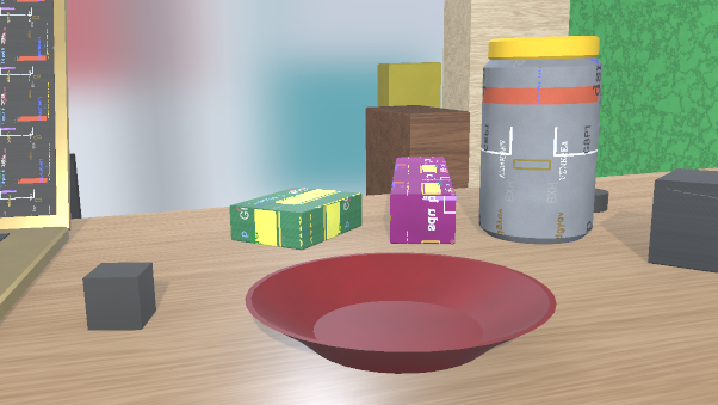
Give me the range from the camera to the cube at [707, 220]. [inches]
18.1
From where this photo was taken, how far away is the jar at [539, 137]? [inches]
20.3
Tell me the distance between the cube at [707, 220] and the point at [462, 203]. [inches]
10.1
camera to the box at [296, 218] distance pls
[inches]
20.6
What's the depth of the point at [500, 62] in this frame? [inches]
20.8
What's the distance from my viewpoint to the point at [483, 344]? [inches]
11.5
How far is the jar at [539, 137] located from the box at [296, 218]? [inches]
7.1
